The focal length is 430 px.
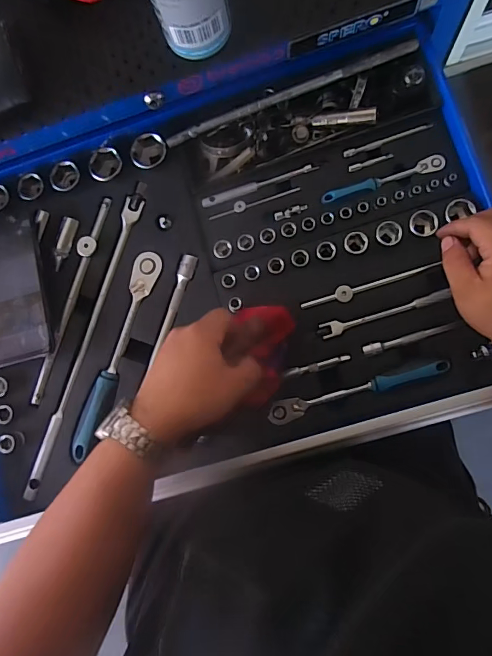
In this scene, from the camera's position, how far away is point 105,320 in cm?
48.5

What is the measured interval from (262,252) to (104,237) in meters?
0.182

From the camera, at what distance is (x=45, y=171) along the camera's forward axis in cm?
50.4

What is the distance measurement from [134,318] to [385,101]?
358mm

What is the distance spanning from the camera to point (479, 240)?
371 mm

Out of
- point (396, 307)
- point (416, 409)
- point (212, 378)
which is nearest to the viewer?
point (212, 378)

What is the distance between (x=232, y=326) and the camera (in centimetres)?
39.8

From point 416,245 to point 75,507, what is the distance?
15.34 inches

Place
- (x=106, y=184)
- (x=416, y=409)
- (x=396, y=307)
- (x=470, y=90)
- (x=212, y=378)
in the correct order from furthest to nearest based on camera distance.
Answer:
1. (x=470, y=90)
2. (x=106, y=184)
3. (x=396, y=307)
4. (x=416, y=409)
5. (x=212, y=378)

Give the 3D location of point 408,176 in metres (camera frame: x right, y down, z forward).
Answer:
(0.172, -0.161, 0.459)

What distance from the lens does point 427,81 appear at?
458mm

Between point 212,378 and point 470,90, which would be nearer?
point 212,378

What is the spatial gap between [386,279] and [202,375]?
218 millimetres

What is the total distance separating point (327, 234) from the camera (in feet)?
1.488

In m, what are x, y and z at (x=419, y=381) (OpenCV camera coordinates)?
(0.174, 0.054, 0.435)

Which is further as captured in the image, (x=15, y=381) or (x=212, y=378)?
(x=15, y=381)

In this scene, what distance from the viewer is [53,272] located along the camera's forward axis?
0.501m

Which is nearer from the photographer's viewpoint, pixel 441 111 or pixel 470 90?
pixel 441 111

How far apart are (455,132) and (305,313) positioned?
0.243 meters

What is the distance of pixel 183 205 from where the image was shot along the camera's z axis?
0.486 meters

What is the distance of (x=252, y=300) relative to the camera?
0.456 m

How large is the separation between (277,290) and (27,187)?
0.315 m

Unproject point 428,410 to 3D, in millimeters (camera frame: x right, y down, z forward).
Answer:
(172, 78, 407)
